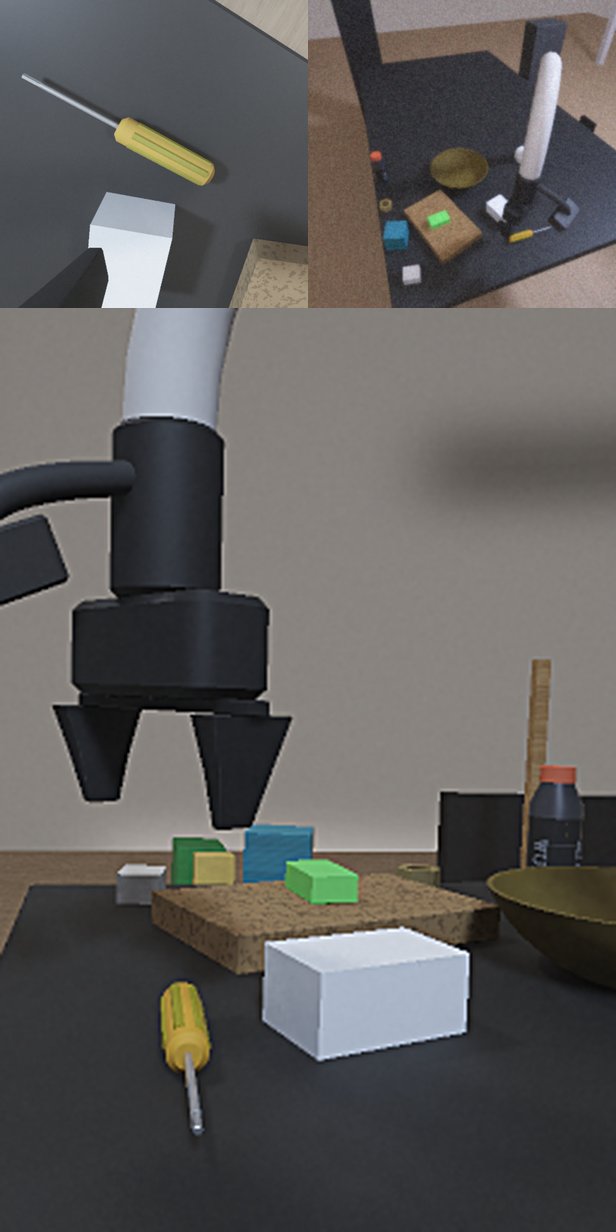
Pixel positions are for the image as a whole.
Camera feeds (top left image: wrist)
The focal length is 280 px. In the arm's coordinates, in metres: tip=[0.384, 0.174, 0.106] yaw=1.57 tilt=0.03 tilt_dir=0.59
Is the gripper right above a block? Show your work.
Block: pixel (133, 248)
Going straight down, the gripper lands at: (213, 154)
Gap right in the image ≈ -0.053 m
Gap up in the image ≈ -0.045 m
Image right, in the arm's axes = (cos(yaw), sin(yaw)) = (cos(1.57), sin(1.57)) = (0.001, 1.000)
Image up, in the arm's axes = (-sin(yaw), cos(yaw)) = (-1.000, 0.001)
Move = gap right × image right + gap up × image up = -0.053 × (0.001, 1.000) + (-0.045) × (-1.000, 0.001) = (0.045, -0.053) m
Target = tip + move = (0.384, 0.174) + (0.045, -0.053) = (0.429, 0.121) m
Length of the move = √(0.045² + (-0.053)²) = 0.070 m
Lined up (within 0.02 m)? 0.070 ≥ 0.02, so no
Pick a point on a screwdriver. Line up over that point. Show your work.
Screwdriver: pixel (147, 142)
Going straight down, the gripper lands at: (213, 154)
Gap right in the image ≈ -0.040 m
Gap up in the image ≈ 0.018 m
Image right, in the arm's axes = (cos(yaw), sin(yaw)) = (cos(1.57), sin(1.57)) = (0.001, 1.000)
Image up, in the arm's axes = (-sin(yaw), cos(yaw)) = (-1.000, 0.001)
Move = gap right × image right + gap up × image up = -0.040 × (0.001, 1.000) + 0.018 × (-1.000, 0.001) = (-0.018, -0.040) m
Target = tip + move = (0.384, 0.174) + (-0.018, -0.040) = (0.366, 0.134) m
Length of the move = √((-0.018)² + (-0.040)²) = 0.044 m
Lined up to begin with (within 0.02 m)? 0.044 ≥ 0.02, so no
